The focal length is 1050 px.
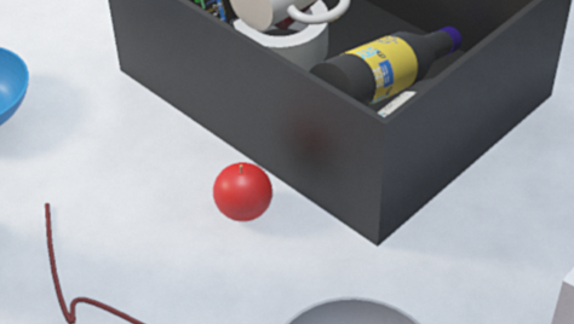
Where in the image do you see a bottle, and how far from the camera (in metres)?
[386, 64], 1.088 metres

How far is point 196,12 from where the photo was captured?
1.05 metres

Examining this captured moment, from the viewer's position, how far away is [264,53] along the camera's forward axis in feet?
3.31

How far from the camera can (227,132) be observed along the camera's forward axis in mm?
1147

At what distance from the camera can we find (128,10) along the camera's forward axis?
1153mm

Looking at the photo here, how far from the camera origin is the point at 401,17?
51.17 inches

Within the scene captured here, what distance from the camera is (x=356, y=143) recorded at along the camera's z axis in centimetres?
98.2

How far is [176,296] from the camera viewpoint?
101.7cm

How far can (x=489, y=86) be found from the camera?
1.06 metres
